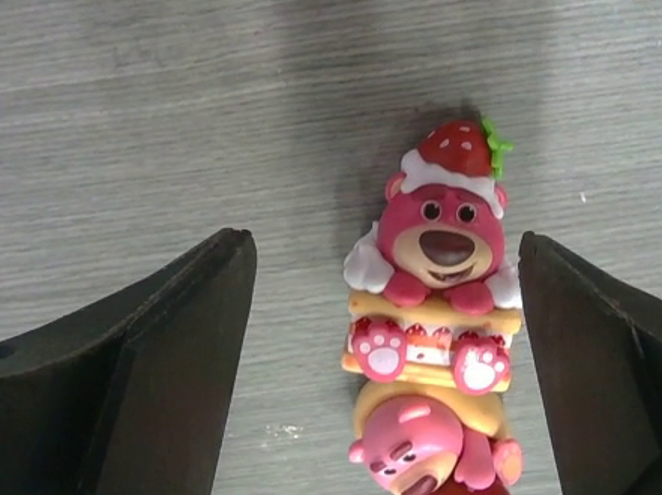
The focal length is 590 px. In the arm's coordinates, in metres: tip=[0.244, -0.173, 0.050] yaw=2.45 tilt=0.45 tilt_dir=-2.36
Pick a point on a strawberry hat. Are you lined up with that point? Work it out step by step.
Strawberry hat: pixel (461, 156)
Where the gripper would land: (382, 211)
Offset right in the image ≈ 0.022 m
Offset up in the image ≈ 0.016 m
Image right, in the arm's axes = (cos(yaw), sin(yaw)) = (cos(2.45), sin(2.45)) = (-0.770, 0.638)
Image up, in the arm's axes = (-sin(yaw), cos(yaw)) = (-0.638, -0.770)
Move = offset right × image right + offset up × image up = 0.022 × (-0.770, 0.638) + 0.016 × (-0.638, -0.770) = (-0.027, 0.002) m
New position = tip + move = (0.244, -0.173) + (-0.027, 0.002) = (0.217, -0.171) m
Distance to move = √((-0.027)² + 0.002²) = 0.027 m
Lined up (within 0.02 m)? 0.027 ≥ 0.02, so no
